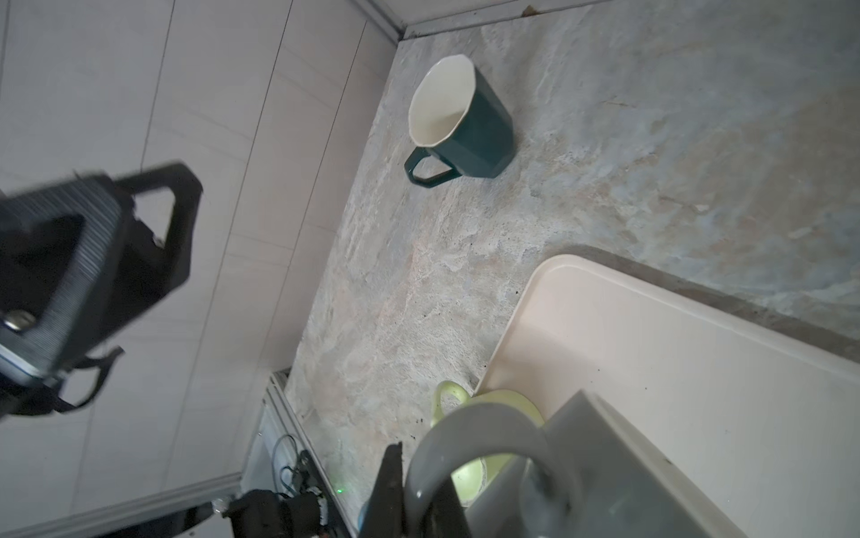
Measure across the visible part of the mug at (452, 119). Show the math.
Physical size ≈ 10.1 cm
Opposite edges: (409, 126), (506, 111)
Size in pixels = sqrt((506 - 409)^2 + (126 - 111)^2) = 98 px
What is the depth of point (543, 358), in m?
0.304
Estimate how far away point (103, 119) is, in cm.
41.1
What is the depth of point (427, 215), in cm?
44.6
